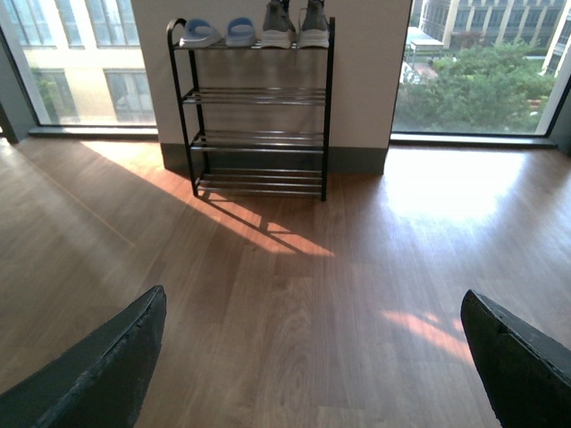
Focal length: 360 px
Calculate the distance from the point at 96,40 to the point at 15,167. In metres, please. Roughly is fine.

0.7 m

Calculate the distance from the point at 103,179 to the point at 511,368. In metres, please. Roughly is fine.

1.6 m

Calculate the distance from the point at 4,154 to the point at 38,103. In metres, please. Roughly is fine.

0.3 m

Along the viewing direction, how far away is the point at 4,154 (metres)? Roughly is fine.

1.7 m

The point at 511,368 nearer to the lens than the point at 251,219? Return a boolean.

True

